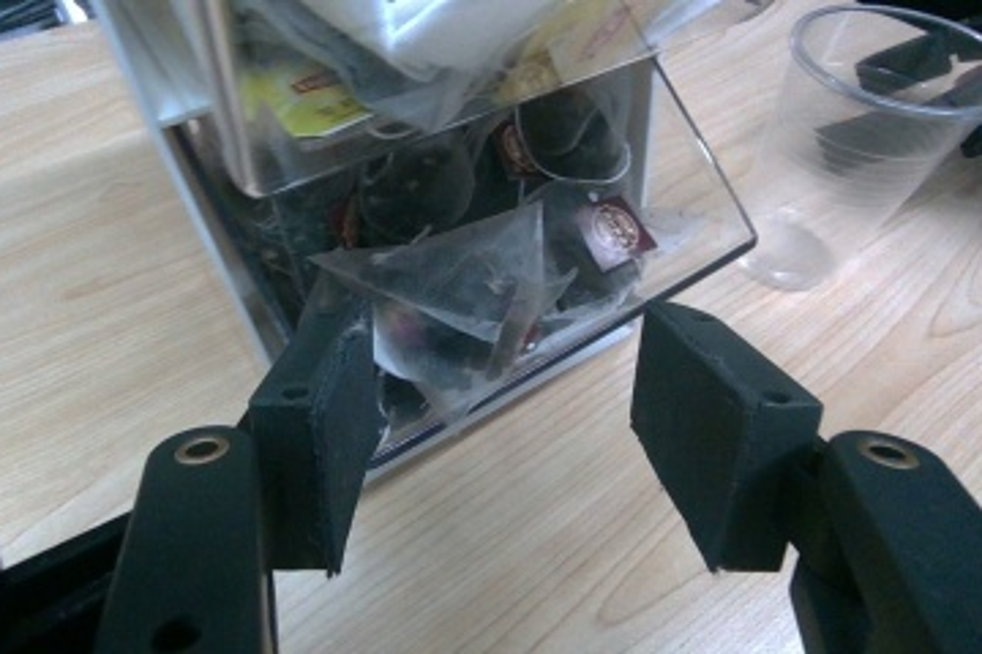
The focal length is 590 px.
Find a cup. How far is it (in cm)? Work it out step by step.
Location: (896, 83)
Endpoints: (788, 69), (909, 195)
Apparent size = sqrt((909 - 788)^2 + (195 - 69)^2) = 175 px
Actual size ≈ 6.3 cm
Depth = focal length * actual size / apparent size = 590 * 6.3 / 175 = 21.2 cm
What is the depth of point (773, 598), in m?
0.18
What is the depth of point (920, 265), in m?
0.26
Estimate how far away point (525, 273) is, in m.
0.13
